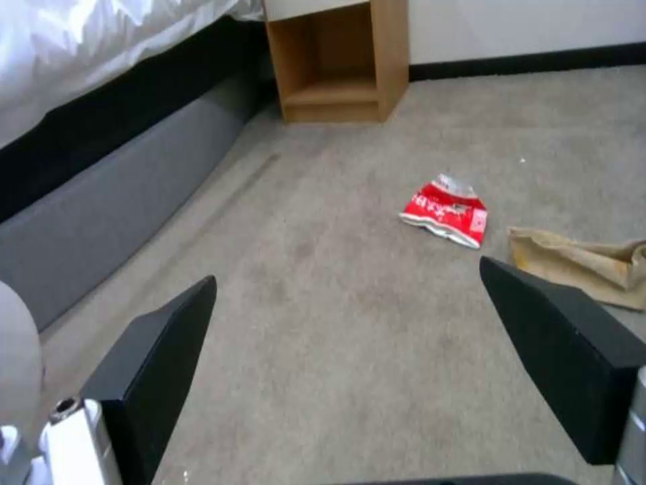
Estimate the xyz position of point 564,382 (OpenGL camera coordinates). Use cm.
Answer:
(6.4, -2.9, -8.8)

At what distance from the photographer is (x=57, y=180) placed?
696 mm

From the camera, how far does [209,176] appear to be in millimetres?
1072

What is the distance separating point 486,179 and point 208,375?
0.64 m

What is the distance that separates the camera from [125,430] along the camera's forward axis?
79mm

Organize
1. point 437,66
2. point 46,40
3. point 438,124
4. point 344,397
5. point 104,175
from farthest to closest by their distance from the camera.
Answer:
point 437,66 > point 438,124 > point 104,175 > point 46,40 > point 344,397

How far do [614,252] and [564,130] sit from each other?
17.52 inches

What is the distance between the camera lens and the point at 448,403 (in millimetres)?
421

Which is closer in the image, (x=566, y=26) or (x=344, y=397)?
(x=344, y=397)

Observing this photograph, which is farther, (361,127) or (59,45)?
(361,127)

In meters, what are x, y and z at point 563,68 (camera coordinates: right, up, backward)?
(0.772, 0.410, -1.054)

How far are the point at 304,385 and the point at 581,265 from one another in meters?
0.43

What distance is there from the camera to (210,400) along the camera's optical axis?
497mm

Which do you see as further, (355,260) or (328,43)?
(328,43)

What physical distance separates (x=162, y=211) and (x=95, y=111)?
239mm

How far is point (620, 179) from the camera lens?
0.64 m

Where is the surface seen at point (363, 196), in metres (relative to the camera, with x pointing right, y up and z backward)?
(0.098, 0.076, -0.797)

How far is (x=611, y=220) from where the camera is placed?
575 millimetres

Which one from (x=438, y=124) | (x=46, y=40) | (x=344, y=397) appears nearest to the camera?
(x=344, y=397)

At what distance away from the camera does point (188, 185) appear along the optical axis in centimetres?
98.3

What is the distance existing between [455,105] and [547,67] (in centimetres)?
32.9

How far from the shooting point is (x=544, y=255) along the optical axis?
50.9cm

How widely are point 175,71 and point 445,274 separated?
80.2cm
